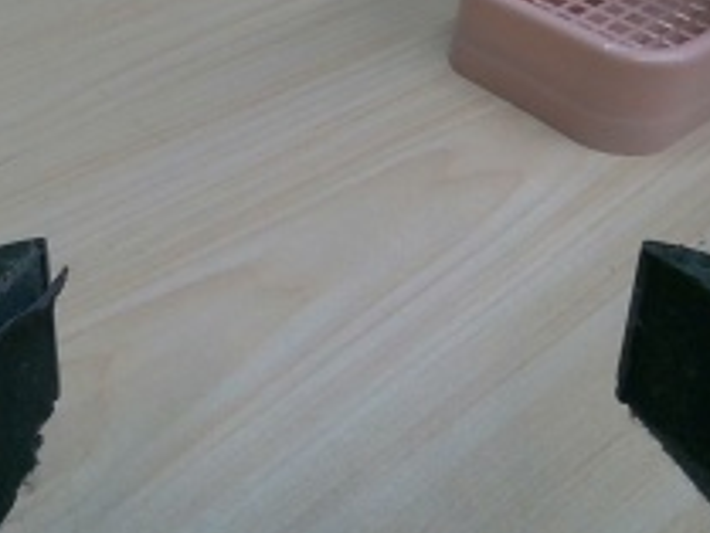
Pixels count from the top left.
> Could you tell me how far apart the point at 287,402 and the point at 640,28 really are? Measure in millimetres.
187
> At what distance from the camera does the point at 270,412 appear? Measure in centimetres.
17.5
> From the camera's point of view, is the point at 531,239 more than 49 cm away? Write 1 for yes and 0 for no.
0
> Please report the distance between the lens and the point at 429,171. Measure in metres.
0.234
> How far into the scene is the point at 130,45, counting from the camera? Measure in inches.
11.0
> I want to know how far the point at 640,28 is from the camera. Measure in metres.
0.266
